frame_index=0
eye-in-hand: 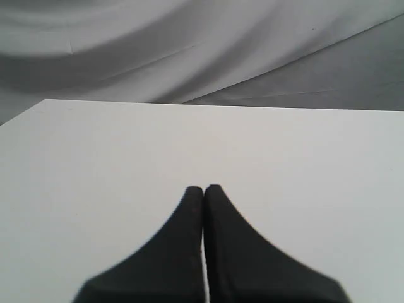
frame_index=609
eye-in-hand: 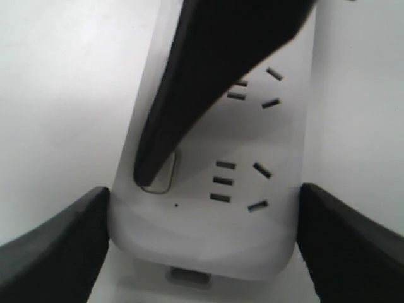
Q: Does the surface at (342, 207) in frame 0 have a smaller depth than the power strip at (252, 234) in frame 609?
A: nope
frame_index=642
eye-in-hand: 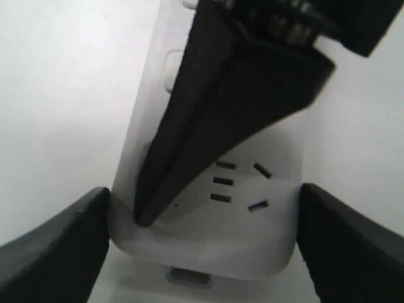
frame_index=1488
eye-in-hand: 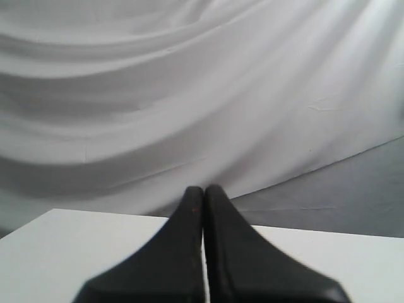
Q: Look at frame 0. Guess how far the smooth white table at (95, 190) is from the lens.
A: 0.481 m
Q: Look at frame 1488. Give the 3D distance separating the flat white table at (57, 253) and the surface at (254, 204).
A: 0.843 m
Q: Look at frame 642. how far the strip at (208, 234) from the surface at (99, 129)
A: 0.077 m
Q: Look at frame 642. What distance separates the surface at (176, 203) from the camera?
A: 0.111 m
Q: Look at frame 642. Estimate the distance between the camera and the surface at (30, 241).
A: 0.078 m
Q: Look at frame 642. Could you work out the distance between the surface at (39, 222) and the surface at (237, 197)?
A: 0.089 m
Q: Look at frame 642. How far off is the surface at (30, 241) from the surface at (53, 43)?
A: 0.119 m
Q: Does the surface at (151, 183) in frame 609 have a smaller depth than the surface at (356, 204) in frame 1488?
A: yep
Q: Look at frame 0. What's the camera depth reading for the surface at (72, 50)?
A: 1.194 m
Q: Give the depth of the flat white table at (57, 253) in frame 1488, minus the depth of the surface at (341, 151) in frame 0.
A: 0.102 m
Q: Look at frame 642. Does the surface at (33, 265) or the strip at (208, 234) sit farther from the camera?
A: the strip at (208, 234)
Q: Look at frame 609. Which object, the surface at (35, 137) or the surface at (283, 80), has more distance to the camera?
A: the surface at (35, 137)
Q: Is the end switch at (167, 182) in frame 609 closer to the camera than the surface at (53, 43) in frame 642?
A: yep
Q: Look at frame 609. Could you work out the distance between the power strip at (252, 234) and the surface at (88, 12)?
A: 0.143 m
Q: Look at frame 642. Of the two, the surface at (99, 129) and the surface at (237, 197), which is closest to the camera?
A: the surface at (237, 197)
